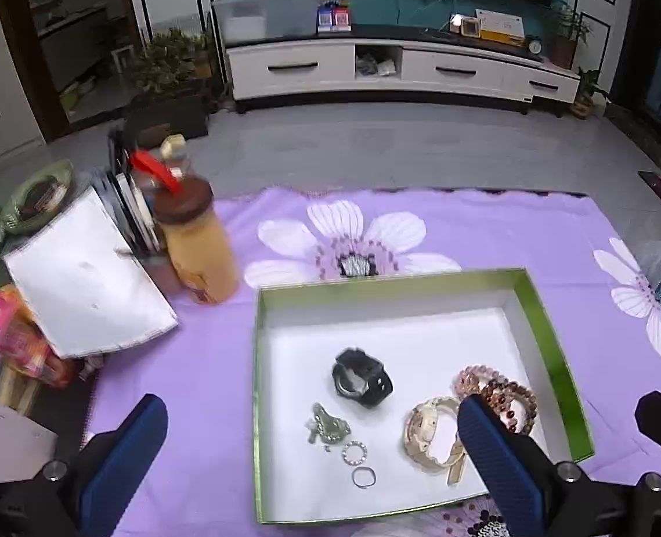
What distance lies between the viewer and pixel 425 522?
245 mm

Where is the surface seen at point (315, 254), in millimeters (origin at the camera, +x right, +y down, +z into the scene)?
(-18, -18, 449)

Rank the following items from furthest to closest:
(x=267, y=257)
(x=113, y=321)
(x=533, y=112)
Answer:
(x=533, y=112), (x=267, y=257), (x=113, y=321)

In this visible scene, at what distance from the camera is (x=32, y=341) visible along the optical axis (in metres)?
0.272

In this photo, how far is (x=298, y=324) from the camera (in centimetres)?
36.8

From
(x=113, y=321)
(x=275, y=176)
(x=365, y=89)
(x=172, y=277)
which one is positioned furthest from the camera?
(x=365, y=89)

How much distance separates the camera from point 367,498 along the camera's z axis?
261mm

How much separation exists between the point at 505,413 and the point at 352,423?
0.156 metres

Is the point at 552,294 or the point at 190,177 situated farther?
the point at 552,294

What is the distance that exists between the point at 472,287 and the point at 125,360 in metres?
0.387

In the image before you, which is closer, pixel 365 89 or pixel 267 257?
pixel 267 257

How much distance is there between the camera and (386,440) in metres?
0.296

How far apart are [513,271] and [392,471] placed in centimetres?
23.1

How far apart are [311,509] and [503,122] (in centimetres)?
203.3

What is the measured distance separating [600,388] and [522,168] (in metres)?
1.372

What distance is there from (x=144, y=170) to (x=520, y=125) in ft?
6.665

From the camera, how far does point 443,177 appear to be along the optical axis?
1.337 m

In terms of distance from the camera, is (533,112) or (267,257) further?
(533,112)

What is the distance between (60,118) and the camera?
1.862 meters

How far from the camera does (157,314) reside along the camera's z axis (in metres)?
0.351

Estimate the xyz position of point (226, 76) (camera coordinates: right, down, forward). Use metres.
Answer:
(-0.526, -1.019, 1.623)

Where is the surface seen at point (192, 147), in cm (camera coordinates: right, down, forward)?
(-63.3, -57.6, 150.9)

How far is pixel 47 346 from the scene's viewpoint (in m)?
0.289
